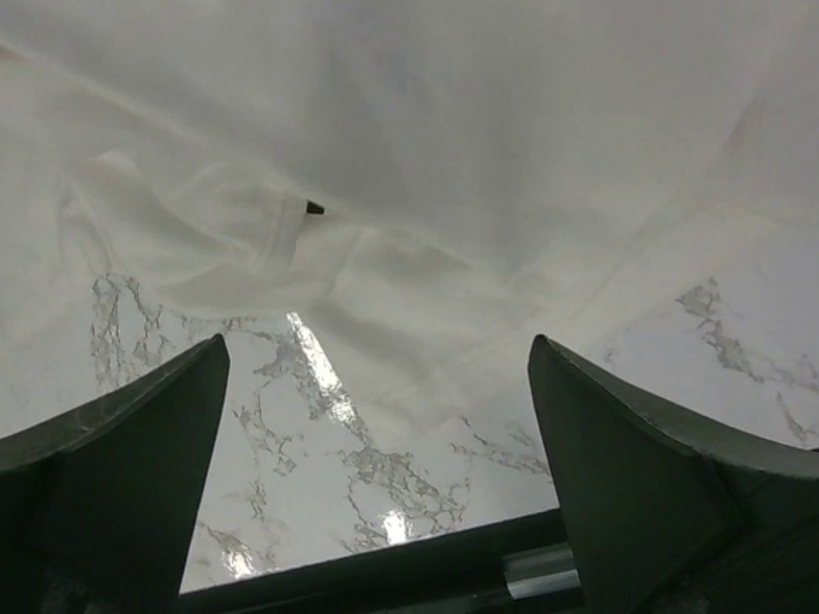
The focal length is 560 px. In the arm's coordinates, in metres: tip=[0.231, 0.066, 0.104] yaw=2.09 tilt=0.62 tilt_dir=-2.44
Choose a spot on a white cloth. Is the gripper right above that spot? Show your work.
White cloth: pixel (542, 129)
Spot straight below the gripper: (406, 268)
Gap right in the image: about 0.054 m
Gap up in the image: about 0.058 m
Image right, in the arm's axes = (cos(yaw), sin(yaw)) = (cos(2.09), sin(2.09)) = (-0.496, 0.868)
Image up, in the arm's axes = (-sin(yaw), cos(yaw)) = (-0.868, -0.496)
Move = gap right * image right + gap up * image up = 0.054 * (-0.496, 0.868) + 0.058 * (-0.868, -0.496) = (-0.077, 0.018) m
Target = tip + move = (0.231, 0.066) + (-0.077, 0.018) = (0.154, 0.084) m
Distance to move = sqrt((-0.077)^2 + 0.018^2) = 0.079 m
Lined up (within 0.02 m)? 0.079 >= 0.02, so no
